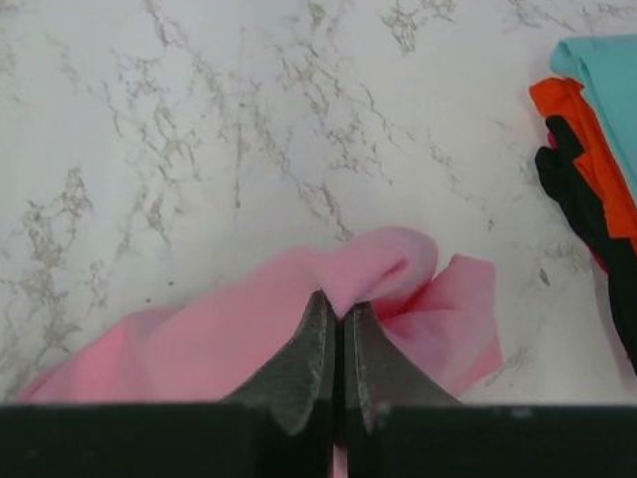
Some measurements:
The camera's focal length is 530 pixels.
<question>What's the range from the camera to the spot at (374, 60)? [inches] Tell me briefly.</question>
<answer>It's roughly 18.2 inches from the lens.</answer>
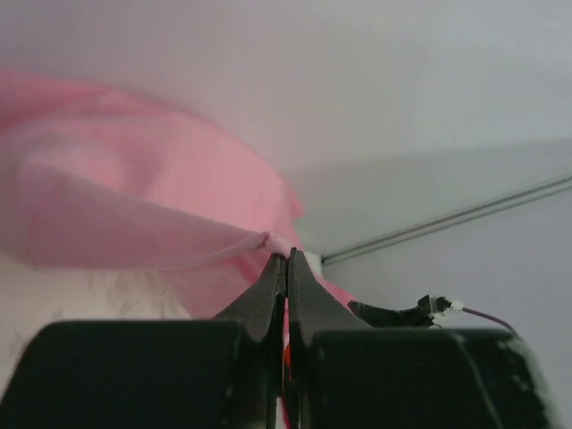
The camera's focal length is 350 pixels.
<question>What's the range from the camera to the spot at (543, 93)? [inches] Tell me briefly.</question>
<answer>It's roughly 19.7 inches from the lens.</answer>
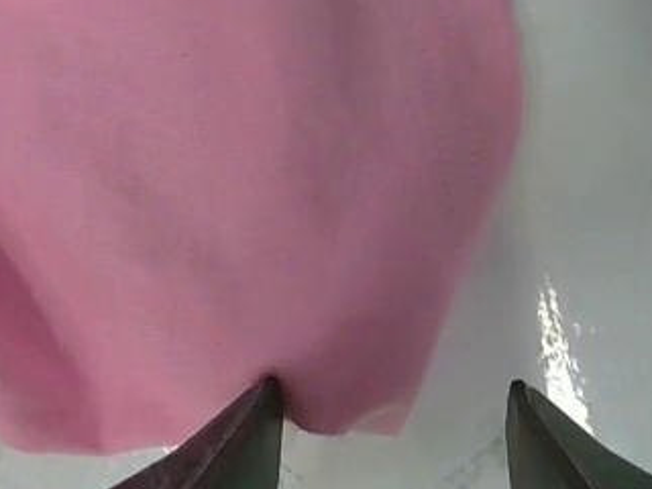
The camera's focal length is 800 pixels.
<question>What's the range from the camera to the spot at (176, 371)? [inches] Tell me briefly.</question>
<answer>It's roughly 6.7 inches from the lens.</answer>
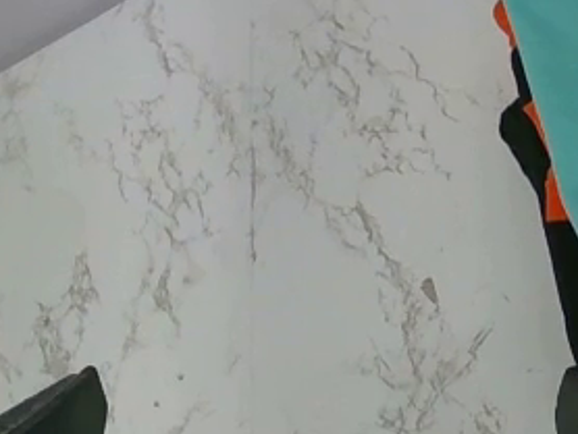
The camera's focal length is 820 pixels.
<question>What's the range from the camera to the spot at (547, 320)? [inches] Tell me briefly.</question>
<answer>It's roughly 14.1 inches from the lens.</answer>
